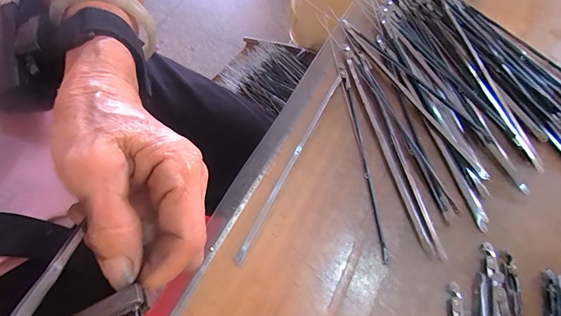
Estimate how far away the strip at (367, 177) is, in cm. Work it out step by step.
Edge pixels: (342, 69), (387, 263)
True size ≈ 15.7 cm
Size in the image = √((387 - 342)² + (263 - 69)²) = 199 px
Focal length ≈ 320 px
Depth = focal length × true size / size in the image = 320 × 15.7 / 199 = 25.2 cm
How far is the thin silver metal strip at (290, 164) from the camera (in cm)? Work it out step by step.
Edge pixels: (339, 74), (236, 265)
True size ≈ 16.9 cm
Size in the image = √((339 - 236)² + (265 - 74)²) = 217 px
Depth = focal length × true size / size in the image = 320 × 16.9 / 217 = 24.9 cm
